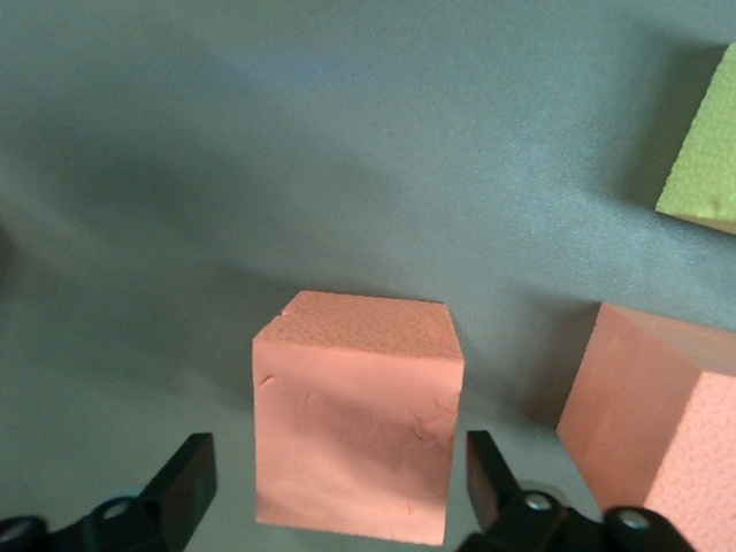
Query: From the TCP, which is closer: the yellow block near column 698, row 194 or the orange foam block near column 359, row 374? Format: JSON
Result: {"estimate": "orange foam block"}
